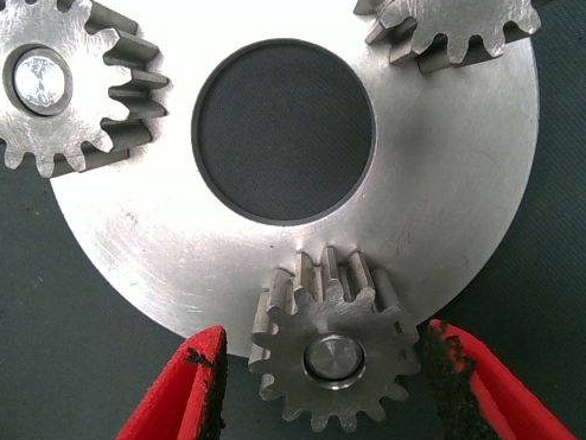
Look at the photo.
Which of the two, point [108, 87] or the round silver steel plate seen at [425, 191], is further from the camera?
The round silver steel plate seen at [425, 191]

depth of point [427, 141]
12.3 cm

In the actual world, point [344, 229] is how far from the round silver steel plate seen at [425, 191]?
2.5 cm

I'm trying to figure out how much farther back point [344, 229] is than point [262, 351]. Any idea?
2.1 cm

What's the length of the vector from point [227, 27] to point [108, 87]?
3.7 cm

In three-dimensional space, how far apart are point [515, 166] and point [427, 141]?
2.5 cm

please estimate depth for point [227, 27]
11.8 cm

